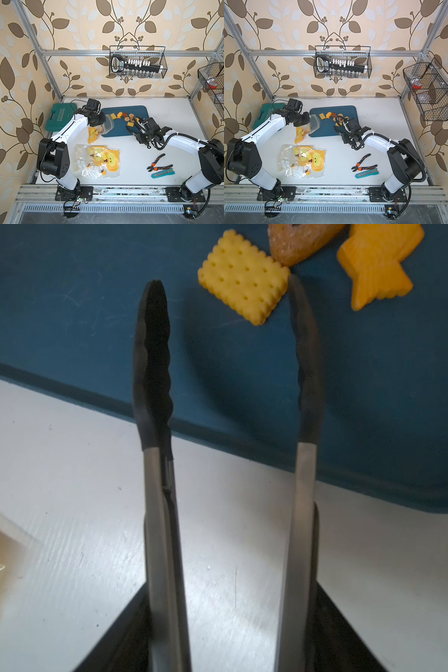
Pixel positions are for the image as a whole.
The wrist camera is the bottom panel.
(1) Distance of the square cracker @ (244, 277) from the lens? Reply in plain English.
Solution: 14.6 cm from the camera.
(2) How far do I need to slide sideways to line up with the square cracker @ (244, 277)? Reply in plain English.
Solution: Maybe 0.9 cm right.
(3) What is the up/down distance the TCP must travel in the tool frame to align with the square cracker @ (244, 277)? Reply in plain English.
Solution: Should be 10.4 cm up.
